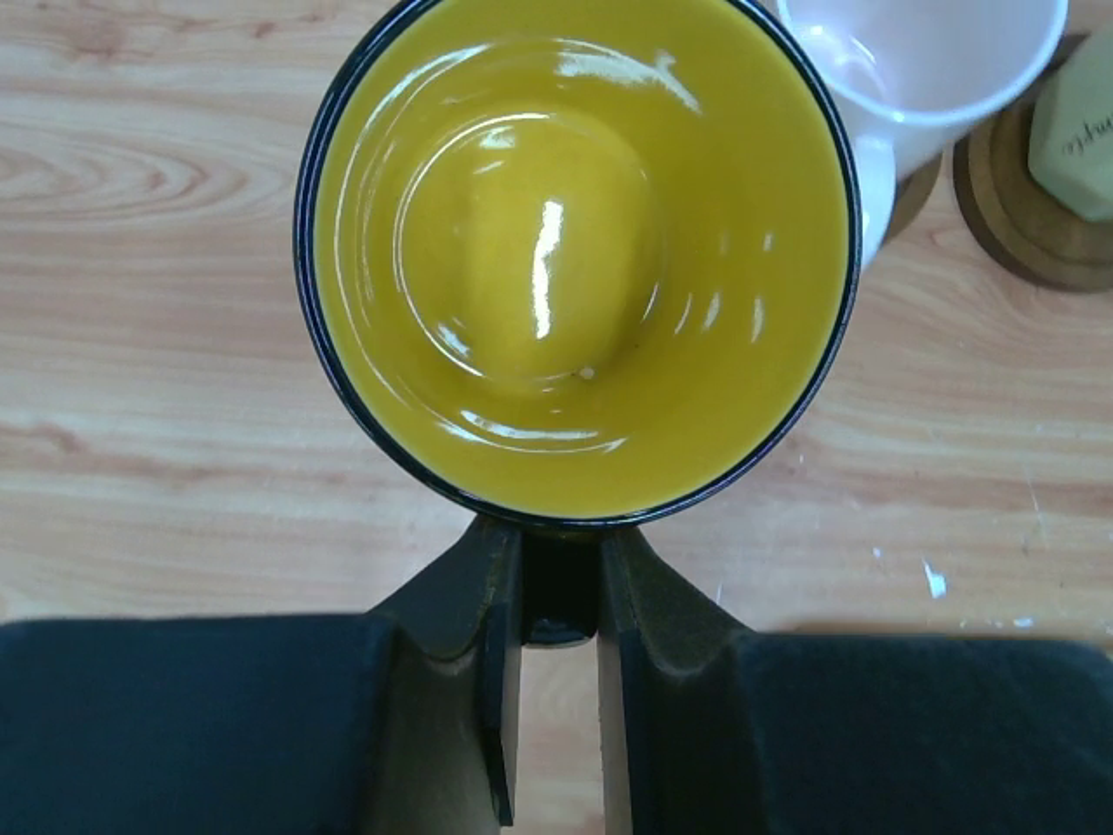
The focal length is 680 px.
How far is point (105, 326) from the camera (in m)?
0.277
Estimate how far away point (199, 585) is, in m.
0.275
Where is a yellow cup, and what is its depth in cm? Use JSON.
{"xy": [578, 247], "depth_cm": 13.0}
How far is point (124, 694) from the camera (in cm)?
3.1
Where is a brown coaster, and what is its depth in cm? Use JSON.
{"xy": [1030, 233], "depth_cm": 28.2}
